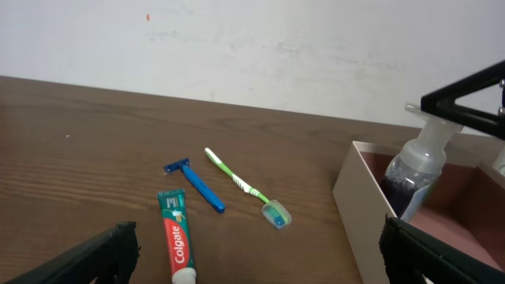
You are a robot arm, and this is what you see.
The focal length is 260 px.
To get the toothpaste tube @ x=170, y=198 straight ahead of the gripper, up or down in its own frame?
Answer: Shift down.
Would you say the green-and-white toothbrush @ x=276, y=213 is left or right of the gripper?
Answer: The green-and-white toothbrush @ x=276, y=213? right.
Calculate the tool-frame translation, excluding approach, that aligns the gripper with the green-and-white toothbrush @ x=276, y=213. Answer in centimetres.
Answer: Shift 2.7 cm right and 14.7 cm down.
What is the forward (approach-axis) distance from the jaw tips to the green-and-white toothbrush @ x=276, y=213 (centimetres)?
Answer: About 17.7 cm along the axis.
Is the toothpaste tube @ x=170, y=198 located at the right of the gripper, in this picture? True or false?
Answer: False
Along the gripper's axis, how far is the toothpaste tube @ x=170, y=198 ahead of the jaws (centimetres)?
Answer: Still 18.5 cm.
